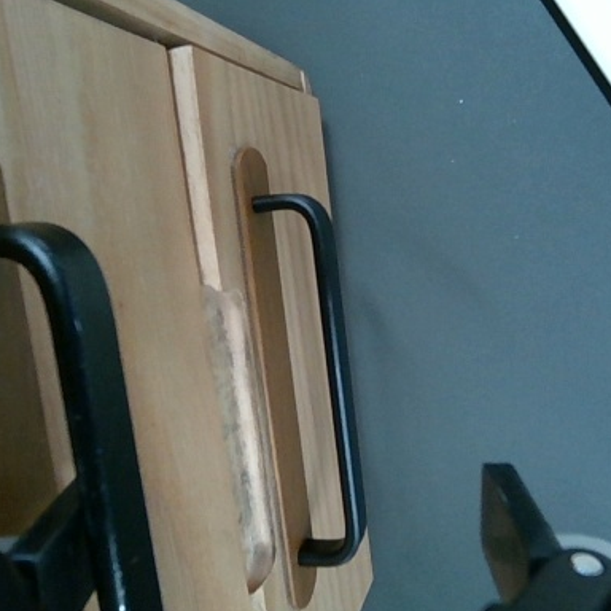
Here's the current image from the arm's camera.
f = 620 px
Q1. camera view, up or down, to get the fingers pointed at the thin black bar handle at pixel <317, 551>
Tell me briefly.
A1. Camera frame says down.

Q2. Tell me how much farther the gripper must advance to line up with the thin black bar handle at pixel <317, 551>. Answer in mm. Tell me briefly.
A2. 113 mm more.

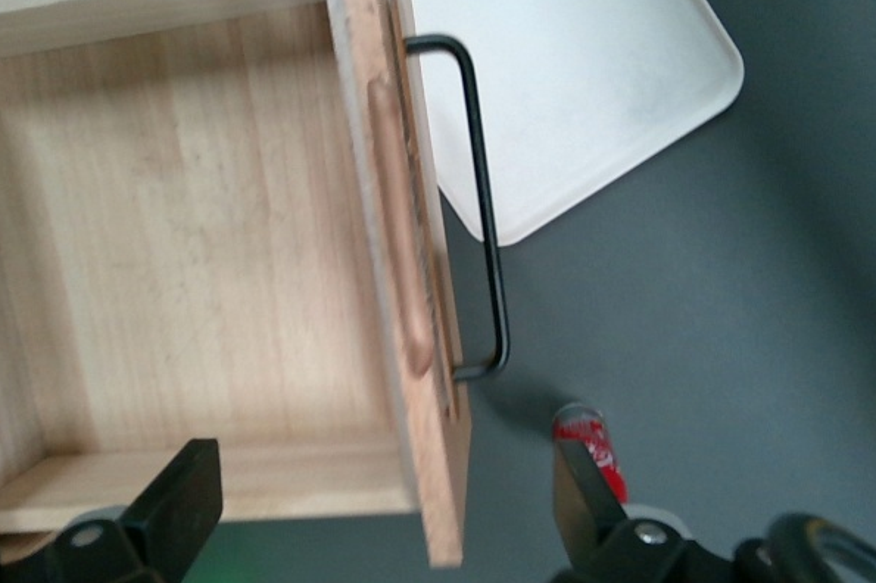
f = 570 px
Q3. camera view, up or down, to get the fingers pointed at the handle at pixel <430, 41>
Tell me briefly.
A3. Camera frame says up.

Q4. Tell me how much farther the gripper must advance to line up with the handle at pixel <430, 41>. Answer in mm. Tell me briefly.
A4. 123 mm more.

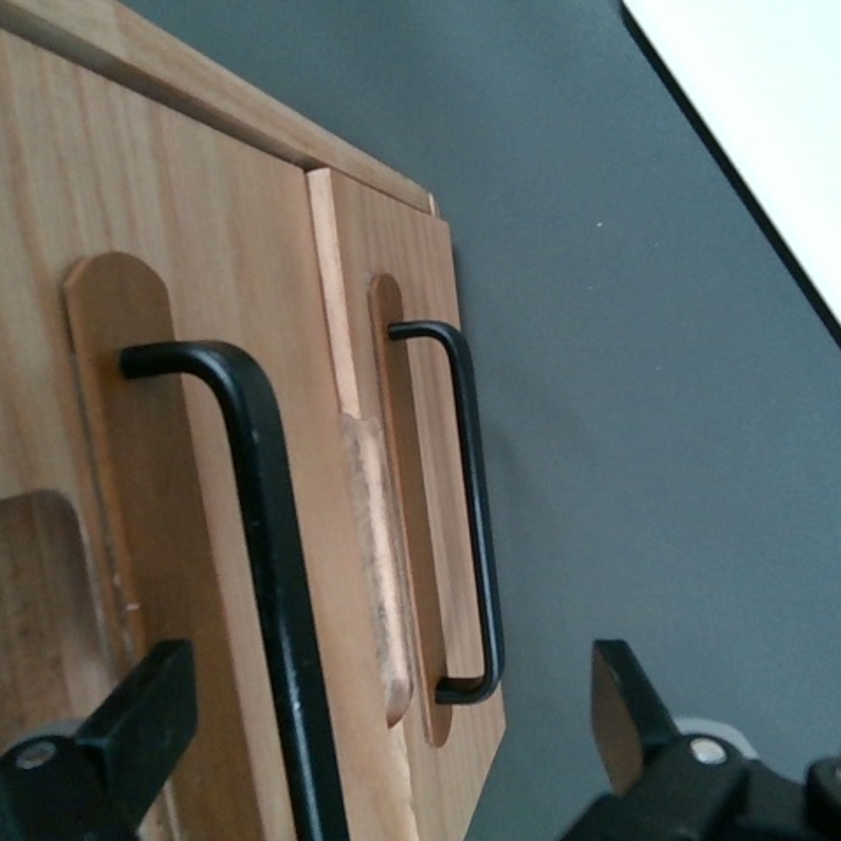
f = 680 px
Q5. camera view, up or down, to get the fingers pointed at the thin black bar handle at pixel <223, 367>
Tell me briefly.
A5. Camera frame says up.

